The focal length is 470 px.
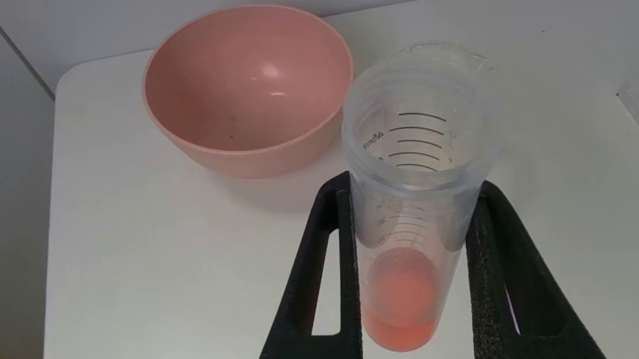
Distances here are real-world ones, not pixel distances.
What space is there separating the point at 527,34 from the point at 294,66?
0.774ft

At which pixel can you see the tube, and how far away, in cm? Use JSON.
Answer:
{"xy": [403, 299], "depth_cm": 12.7}

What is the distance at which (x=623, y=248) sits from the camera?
33.0 cm

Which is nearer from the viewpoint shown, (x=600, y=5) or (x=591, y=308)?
(x=591, y=308)

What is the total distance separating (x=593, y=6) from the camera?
1.549ft

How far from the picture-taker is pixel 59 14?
0.429 meters

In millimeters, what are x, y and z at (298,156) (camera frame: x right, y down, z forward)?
(-13, -16, 334)

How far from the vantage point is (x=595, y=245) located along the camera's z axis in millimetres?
334

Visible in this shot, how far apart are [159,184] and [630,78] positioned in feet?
1.408

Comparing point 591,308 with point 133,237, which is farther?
point 133,237

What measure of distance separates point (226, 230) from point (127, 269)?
0.076m

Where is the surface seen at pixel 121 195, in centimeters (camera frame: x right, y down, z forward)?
(-15.7, 1.3, 39.6)

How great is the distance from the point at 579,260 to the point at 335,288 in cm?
18.1

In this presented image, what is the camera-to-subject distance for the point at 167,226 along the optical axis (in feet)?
1.237

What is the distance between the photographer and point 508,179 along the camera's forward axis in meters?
0.371

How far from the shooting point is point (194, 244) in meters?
0.366

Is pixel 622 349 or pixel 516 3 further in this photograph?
pixel 516 3

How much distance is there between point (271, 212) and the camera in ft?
1.232
